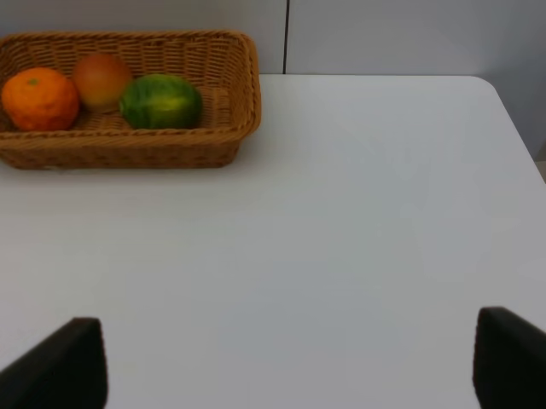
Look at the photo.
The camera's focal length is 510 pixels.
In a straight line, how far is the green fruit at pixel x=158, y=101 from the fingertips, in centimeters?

44.0 cm

